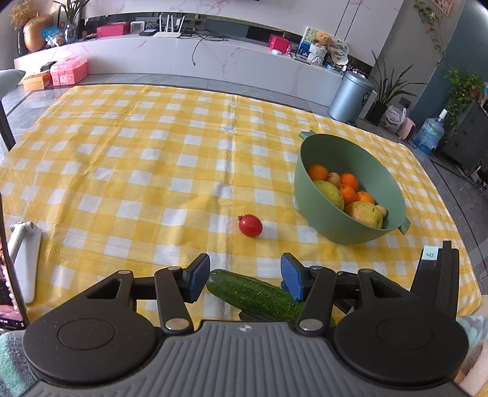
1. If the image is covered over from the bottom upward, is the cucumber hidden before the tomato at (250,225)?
yes
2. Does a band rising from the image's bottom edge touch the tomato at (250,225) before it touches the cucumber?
no
